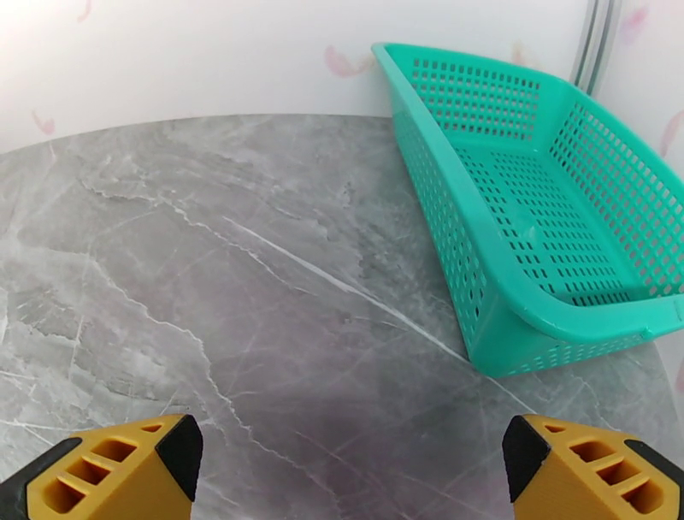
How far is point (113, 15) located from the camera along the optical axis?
27.9cm

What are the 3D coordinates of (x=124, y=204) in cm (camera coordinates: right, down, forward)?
(-21.0, -5.2, 27.9)

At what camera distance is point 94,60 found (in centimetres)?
31.7

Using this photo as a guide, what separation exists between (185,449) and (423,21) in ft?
1.41

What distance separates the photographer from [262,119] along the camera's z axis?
15.82 inches

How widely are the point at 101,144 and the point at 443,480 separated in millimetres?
502

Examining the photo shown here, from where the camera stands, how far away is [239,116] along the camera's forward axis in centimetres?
40.5

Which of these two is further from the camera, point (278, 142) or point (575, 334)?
point (278, 142)

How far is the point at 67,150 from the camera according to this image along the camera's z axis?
1.162 ft

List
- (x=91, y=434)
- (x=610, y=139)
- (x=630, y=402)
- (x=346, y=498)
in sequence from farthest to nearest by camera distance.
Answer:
1. (x=610, y=139)
2. (x=630, y=402)
3. (x=346, y=498)
4. (x=91, y=434)

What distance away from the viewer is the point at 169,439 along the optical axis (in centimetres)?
7.4

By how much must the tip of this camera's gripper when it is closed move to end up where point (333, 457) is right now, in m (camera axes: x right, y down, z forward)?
(-0.012, 0.047, 0.068)

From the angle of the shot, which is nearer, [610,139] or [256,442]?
[256,442]

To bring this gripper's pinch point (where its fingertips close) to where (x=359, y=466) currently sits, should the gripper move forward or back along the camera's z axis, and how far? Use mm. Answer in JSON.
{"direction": "forward", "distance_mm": 66}

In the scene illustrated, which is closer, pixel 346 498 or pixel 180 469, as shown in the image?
pixel 180 469

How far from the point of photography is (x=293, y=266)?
243mm

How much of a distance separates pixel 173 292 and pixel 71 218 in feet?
0.55

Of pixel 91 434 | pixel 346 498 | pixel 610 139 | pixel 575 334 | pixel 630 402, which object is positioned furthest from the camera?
pixel 610 139

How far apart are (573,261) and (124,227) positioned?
38.4cm

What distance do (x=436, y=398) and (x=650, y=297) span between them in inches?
8.95

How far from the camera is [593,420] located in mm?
170

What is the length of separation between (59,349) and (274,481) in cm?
17.0

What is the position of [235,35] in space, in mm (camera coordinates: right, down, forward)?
(-134, -260, 335)

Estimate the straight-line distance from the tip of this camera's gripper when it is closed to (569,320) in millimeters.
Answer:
72

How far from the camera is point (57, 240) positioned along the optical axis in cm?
24.0

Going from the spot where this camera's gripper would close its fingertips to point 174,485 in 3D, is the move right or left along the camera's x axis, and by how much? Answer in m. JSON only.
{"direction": "left", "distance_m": 0.049}

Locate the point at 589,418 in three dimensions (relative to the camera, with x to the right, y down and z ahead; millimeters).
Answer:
(150, 99, 172)
